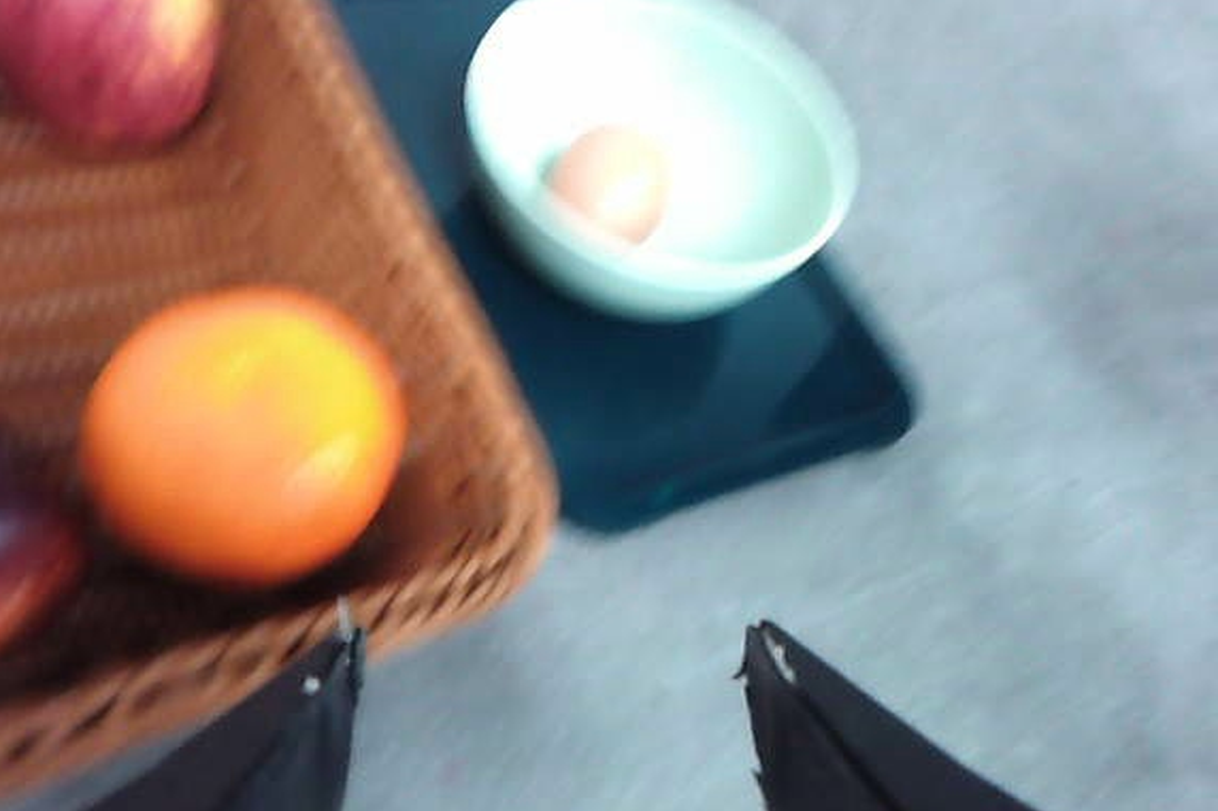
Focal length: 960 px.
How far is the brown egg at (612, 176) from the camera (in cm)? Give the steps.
Real span ≈ 4.5 cm
Edge pixels: (570, 148), (664, 210)
Span in pixels = sqrt((664 - 570)^2 + (210 - 148)^2) = 113 px
Depth = focal length * real span / span in pixels = 960 * 4.5 / 113 = 38.2 cm
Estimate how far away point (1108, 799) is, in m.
0.328
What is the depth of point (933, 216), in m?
0.446
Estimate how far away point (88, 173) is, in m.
0.318
